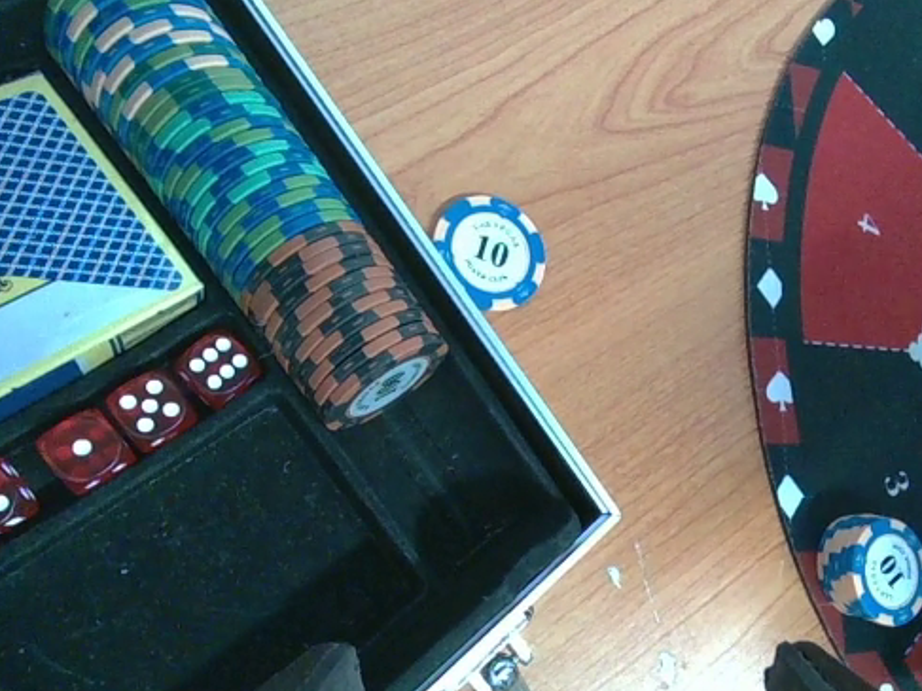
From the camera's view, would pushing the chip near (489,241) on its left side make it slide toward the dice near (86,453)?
no
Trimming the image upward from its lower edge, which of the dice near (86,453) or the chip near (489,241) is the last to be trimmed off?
the chip
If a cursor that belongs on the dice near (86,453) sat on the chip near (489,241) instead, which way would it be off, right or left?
right
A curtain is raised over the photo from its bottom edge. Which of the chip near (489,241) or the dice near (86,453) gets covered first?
the dice
